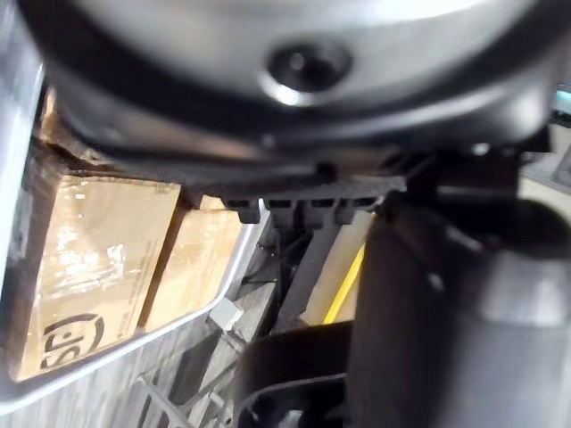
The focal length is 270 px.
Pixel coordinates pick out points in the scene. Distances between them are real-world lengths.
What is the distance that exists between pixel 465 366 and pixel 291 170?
0.164 feet

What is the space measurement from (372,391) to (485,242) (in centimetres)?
4.5

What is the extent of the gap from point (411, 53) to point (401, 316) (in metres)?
0.046

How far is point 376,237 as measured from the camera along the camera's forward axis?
60mm

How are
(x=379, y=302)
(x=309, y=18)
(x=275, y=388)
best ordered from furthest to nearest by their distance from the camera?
1. (x=275, y=388)
2. (x=379, y=302)
3. (x=309, y=18)

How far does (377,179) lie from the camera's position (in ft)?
0.206

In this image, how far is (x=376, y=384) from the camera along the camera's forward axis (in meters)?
0.063

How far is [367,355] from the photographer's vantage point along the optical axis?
6.6cm

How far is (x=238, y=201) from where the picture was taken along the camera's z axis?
0.095 metres

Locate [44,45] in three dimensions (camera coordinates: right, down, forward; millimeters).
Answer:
(-40, -29, 40)

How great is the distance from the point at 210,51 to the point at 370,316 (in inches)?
2.41

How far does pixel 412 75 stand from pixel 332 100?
13 mm

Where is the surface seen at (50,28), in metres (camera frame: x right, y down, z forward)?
(-0.037, -0.030, 0.038)

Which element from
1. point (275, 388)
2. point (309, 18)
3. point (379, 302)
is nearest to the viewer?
point (309, 18)

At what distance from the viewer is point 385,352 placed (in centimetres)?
5.9

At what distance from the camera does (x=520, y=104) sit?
1.68 inches

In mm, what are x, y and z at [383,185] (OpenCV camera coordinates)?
(22, -11, 68)

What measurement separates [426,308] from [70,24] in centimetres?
7.3

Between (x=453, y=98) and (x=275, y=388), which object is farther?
(x=275, y=388)

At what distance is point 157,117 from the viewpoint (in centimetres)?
4.7

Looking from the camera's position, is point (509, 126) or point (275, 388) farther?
point (275, 388)

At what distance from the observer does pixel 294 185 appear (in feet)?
0.232
